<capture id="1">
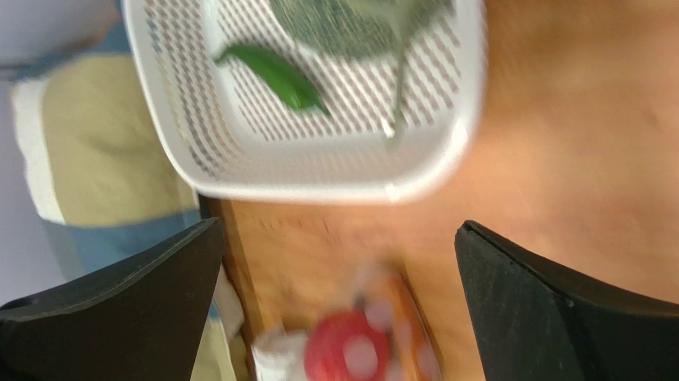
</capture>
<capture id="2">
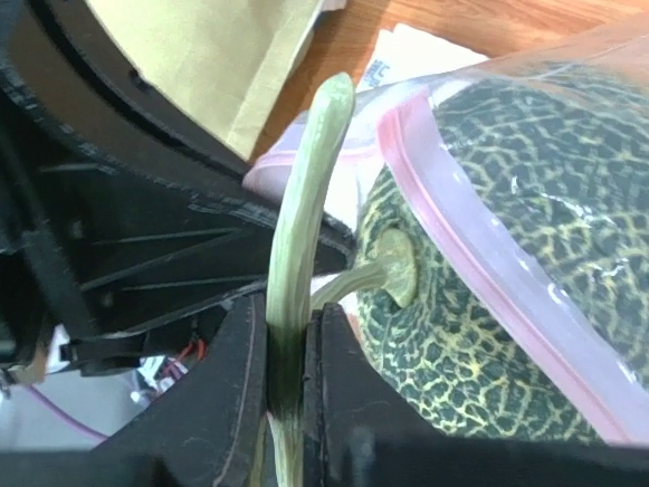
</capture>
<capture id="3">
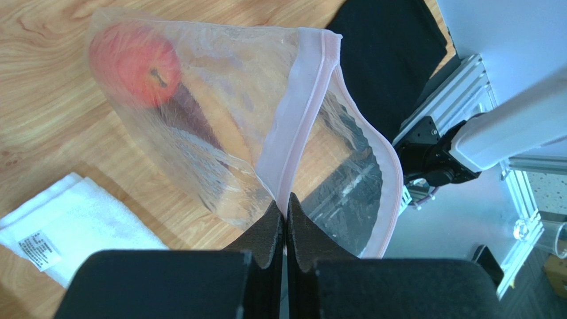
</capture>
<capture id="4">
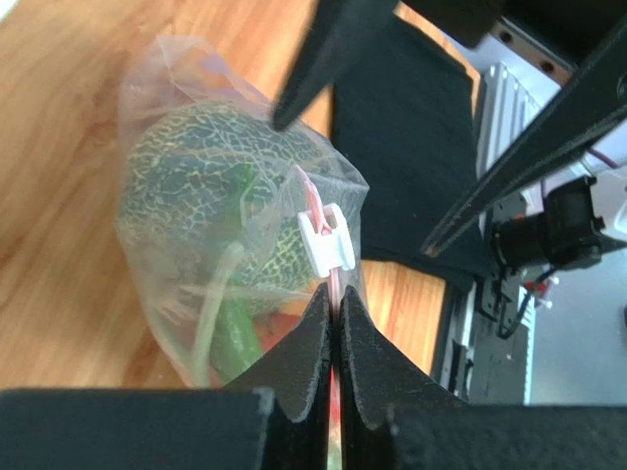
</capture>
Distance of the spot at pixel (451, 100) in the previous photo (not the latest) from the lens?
0.596 meters
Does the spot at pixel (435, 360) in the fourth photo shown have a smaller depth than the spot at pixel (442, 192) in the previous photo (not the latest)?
yes
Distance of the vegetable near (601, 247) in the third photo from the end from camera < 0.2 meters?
yes
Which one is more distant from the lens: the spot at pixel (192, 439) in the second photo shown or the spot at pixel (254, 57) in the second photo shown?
the spot at pixel (254, 57) in the second photo shown
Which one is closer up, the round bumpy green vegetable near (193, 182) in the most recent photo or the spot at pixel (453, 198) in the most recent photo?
the round bumpy green vegetable near (193, 182) in the most recent photo
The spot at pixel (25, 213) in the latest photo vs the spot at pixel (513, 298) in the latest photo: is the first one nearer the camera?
yes
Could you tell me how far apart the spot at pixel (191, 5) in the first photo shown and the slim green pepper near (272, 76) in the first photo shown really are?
0.139 meters
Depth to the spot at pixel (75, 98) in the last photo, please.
0.356 meters
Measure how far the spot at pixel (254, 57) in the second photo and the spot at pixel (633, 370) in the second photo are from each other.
0.416 meters
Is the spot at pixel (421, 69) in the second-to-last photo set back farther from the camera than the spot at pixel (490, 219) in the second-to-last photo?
no
